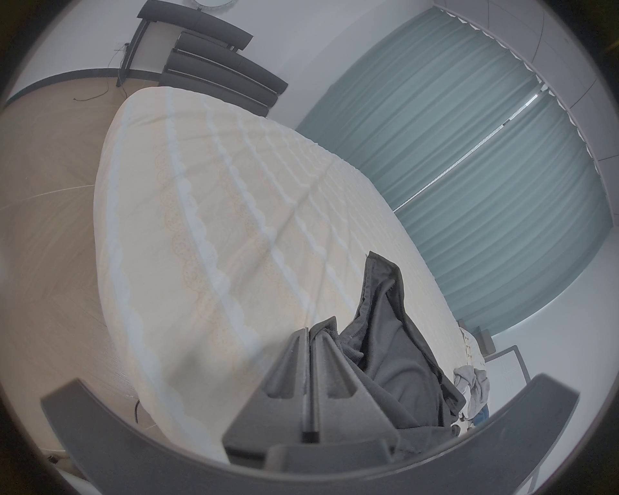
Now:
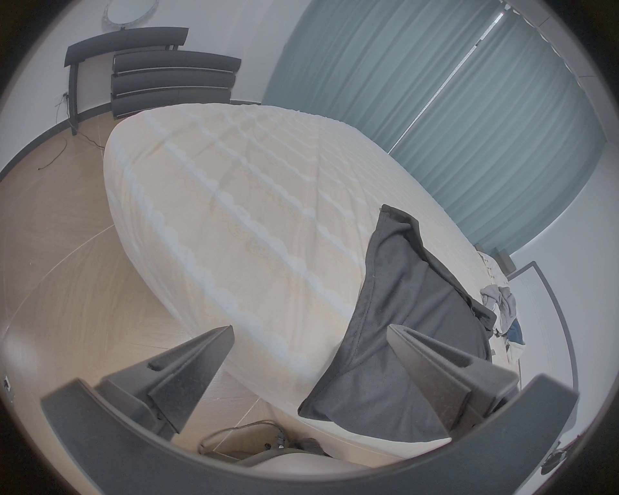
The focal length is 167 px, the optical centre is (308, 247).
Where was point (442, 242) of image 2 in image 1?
[424, 311]
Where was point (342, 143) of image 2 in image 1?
[348, 185]
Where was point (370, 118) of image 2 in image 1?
[386, 173]
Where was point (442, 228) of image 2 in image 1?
[428, 295]
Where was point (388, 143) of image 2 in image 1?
[395, 202]
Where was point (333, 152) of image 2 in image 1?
[333, 188]
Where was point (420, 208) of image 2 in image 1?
[409, 270]
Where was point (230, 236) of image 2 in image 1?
[162, 223]
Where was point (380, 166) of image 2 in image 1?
[380, 218]
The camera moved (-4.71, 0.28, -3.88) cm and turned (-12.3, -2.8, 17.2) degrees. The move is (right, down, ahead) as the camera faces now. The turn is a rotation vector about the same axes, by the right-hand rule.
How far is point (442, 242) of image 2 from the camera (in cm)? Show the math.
Same point in image 1: (424, 311)
Lens distortion: too large to triangulate
Estimated depth ~ 50.6 cm
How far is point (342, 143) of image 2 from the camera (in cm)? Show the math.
Same point in image 1: (348, 185)
Lens distortion: too large to triangulate
Estimated depth ~ 56.3 cm
